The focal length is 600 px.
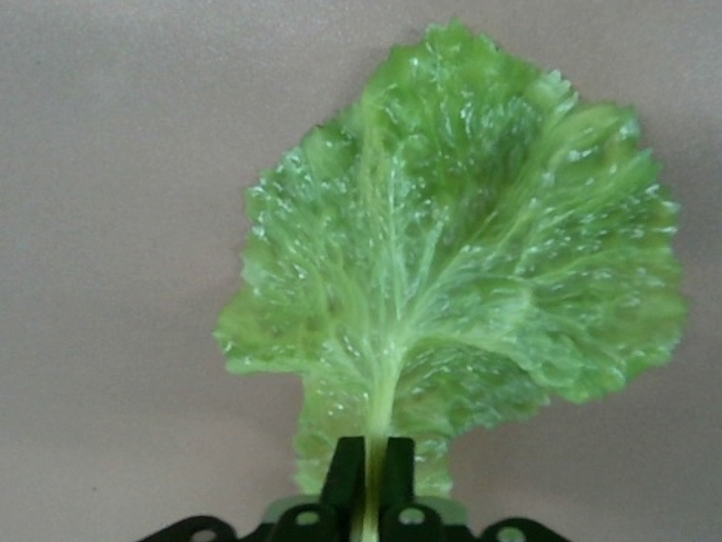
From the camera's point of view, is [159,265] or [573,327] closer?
[573,327]

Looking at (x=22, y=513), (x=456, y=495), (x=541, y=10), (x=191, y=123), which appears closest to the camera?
(x=541, y=10)

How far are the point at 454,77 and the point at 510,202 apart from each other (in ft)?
0.116

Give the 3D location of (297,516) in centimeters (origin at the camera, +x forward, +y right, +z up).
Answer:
(12.1, -1.3, -5.0)

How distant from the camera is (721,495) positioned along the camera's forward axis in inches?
7.30

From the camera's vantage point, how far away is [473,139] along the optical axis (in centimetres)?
15.4

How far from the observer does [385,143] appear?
15.9cm

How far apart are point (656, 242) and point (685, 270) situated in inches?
0.79

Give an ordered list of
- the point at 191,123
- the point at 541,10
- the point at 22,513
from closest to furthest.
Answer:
the point at 541,10 → the point at 191,123 → the point at 22,513

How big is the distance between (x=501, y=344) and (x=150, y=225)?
0.112 metres

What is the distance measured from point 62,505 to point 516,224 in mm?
194

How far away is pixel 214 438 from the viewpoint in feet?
0.685

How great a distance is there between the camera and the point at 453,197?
0.514ft

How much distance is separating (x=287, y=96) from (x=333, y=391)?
0.284ft

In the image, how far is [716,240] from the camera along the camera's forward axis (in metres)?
0.162

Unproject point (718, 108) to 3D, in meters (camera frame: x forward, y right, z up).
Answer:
(0.152, 0.096, 0.044)

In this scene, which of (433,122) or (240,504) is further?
(240,504)

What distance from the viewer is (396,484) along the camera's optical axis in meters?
0.137

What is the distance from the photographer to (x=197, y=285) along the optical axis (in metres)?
0.192

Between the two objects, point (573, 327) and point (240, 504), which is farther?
point (240, 504)

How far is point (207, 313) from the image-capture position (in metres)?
0.195

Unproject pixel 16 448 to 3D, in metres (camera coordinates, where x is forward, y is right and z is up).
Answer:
(0.223, -0.123, -0.064)

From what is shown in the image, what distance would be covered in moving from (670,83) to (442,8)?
6.4 cm
